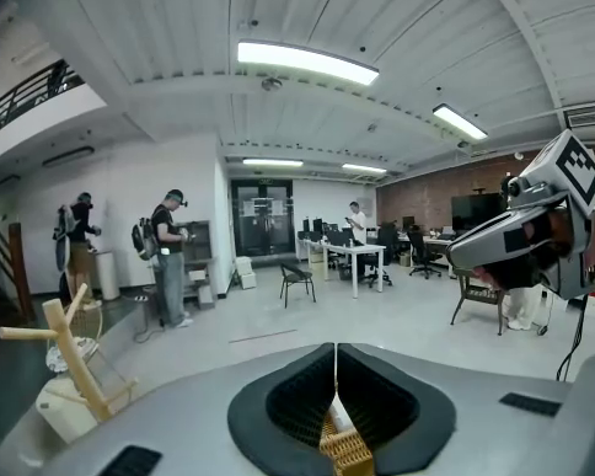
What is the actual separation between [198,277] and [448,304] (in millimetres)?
3452

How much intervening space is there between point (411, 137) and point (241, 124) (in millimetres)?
3206

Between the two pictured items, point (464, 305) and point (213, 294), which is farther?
point (213, 294)

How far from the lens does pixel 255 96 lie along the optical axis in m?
2.253

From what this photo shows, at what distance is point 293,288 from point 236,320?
1.317 metres

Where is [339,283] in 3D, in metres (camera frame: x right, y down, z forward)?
(0.801, 0.877, 3.430)

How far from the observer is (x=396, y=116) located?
2344 millimetres

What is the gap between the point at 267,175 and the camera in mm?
4964

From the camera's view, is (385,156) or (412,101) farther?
(385,156)

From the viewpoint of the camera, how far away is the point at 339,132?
10.799 feet

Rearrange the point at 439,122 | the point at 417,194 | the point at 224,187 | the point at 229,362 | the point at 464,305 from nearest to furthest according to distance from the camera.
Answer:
the point at 229,362, the point at 464,305, the point at 439,122, the point at 224,187, the point at 417,194

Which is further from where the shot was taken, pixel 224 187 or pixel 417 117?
pixel 224 187

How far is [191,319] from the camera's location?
2.270 m

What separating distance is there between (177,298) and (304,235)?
11.947 feet

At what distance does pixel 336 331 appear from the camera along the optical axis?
180.5cm

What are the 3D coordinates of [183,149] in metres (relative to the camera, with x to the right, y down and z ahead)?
(-1.914, -1.462, 2.832)

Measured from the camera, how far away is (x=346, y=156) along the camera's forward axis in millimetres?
4345

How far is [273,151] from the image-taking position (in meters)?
3.971

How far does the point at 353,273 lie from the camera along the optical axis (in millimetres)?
2646

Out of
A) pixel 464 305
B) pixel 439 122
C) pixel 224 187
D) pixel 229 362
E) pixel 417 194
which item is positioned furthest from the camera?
pixel 417 194

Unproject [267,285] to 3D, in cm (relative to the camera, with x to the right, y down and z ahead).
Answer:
(-61.3, 94.3, 365.5)

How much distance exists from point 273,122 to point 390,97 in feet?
6.191

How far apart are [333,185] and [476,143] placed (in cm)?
395.2
